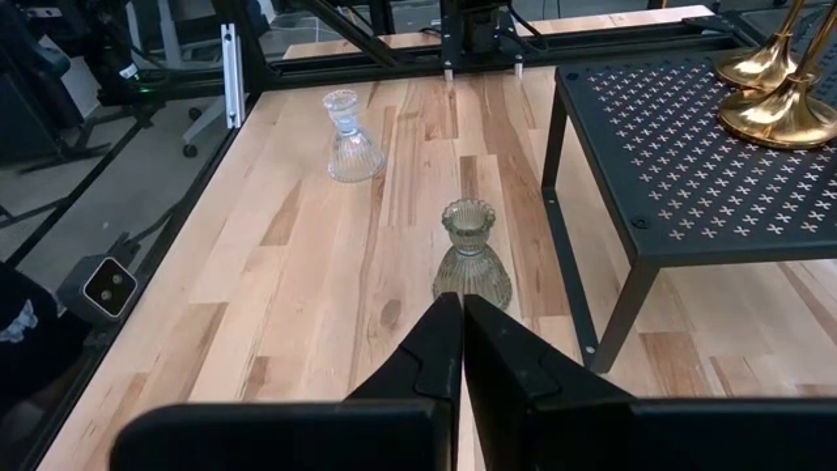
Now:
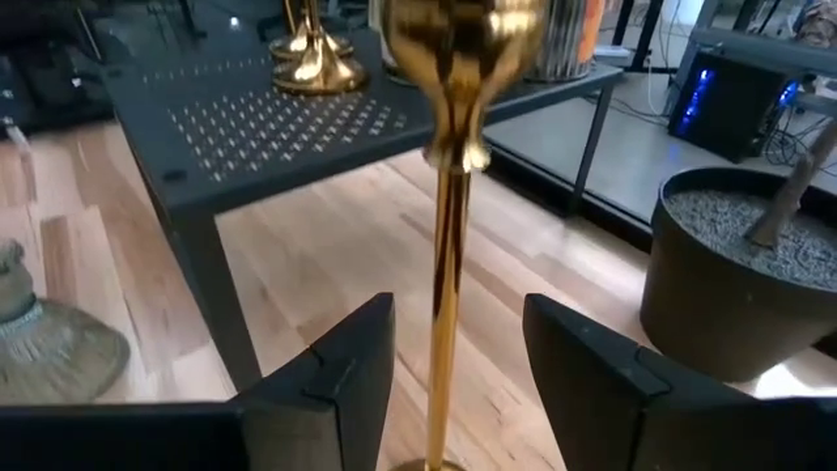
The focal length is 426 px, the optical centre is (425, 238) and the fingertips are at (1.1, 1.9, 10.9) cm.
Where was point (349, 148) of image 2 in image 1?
[813, 238]
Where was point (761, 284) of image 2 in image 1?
out of view
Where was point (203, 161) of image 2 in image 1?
[661, 211]
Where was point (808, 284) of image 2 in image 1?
out of view
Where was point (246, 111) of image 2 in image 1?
[693, 154]
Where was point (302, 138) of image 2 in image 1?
[756, 207]
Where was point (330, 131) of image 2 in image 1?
[787, 206]
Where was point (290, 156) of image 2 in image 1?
[745, 230]
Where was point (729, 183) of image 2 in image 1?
out of view
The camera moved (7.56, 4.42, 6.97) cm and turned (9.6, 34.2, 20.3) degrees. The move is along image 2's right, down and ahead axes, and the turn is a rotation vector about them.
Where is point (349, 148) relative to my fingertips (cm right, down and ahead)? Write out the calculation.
Match in image 1: (813, 238)
Lens distortion: small
Corrected for the turn = (813, 238) rotated by (-9.6, -34.2, -20.3) degrees = (483, 239)
Disparity in x = 483 - 349 = 134 px
Pixels from centre = 483 - 425 = 58 px
Depth = (focal length · move right - pixels from centre · move ahead) / disparity = (426 · 7.56 - 58 · 6.97) / 134 = (3220.56 - 404.26) / 134 = 2816.3 / 134 = 21.0 cm
Right of the camera = (x - centre x) · depth / focal length = (349 - 425) · 21.0 / 426 = -3.7 cm
Down from the camera = (y - centre y) · depth / focal length = (148 - 238) · 21.0 / 426 = -4.4 cm
Offset = (right, down, depth) - fingertips = (-3.7, -4.4, 21.0) - (1.1, 1.9, 10.9) = (-4.8, -6.3, 10.1) cm
Would closing now pinch that exact spot? no
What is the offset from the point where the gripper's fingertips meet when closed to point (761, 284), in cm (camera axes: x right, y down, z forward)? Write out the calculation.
Match in image 1: out of view, so can't triangulate
Estimated depth ≈ 20.2 cm
Right of the camera ≈ 16.2 cm
Down from the camera ≈ 2.2 cm
Offset = (right, down, depth) - fingertips = (16.2, 2.2, 20.2) - (1.1, 1.9, 10.9) = (15.1, 0.3, 9.3) cm
Would closing now pinch that exact spot? no
